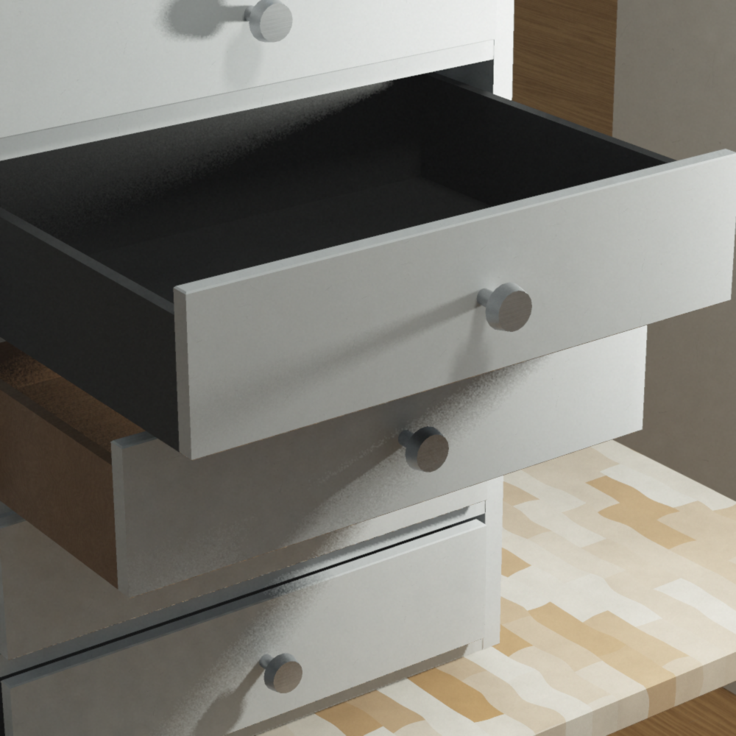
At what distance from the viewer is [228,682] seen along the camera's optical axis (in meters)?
1.616

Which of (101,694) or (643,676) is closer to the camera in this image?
(101,694)

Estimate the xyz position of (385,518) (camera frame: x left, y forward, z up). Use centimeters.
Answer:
(-1.2, 165.4, -10.5)

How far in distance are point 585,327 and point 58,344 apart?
0.305 meters

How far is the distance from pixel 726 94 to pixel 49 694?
1.690 m

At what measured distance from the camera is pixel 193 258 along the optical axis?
151.3cm

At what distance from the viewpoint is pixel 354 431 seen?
1397 millimetres

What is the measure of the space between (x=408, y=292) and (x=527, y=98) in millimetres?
4658

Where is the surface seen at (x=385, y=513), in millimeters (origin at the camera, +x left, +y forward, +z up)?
(-10, 1433, -88)

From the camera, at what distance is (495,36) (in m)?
1.574

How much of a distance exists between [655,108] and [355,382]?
188.1 cm

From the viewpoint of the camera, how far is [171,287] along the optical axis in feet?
4.809

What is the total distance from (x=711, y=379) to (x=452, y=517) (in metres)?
1.478

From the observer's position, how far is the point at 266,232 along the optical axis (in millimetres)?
1557

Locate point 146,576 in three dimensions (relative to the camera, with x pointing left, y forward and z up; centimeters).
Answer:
(12.6, 133.8, -11.8)

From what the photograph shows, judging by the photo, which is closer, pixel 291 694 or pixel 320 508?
pixel 320 508

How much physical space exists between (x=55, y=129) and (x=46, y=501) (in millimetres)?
222

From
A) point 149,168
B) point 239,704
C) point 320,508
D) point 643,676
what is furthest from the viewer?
point 643,676

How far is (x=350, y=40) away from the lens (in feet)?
4.934

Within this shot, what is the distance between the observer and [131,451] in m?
1.304

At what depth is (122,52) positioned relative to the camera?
1406 mm

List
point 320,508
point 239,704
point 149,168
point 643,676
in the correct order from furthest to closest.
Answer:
point 643,676 > point 239,704 > point 149,168 > point 320,508
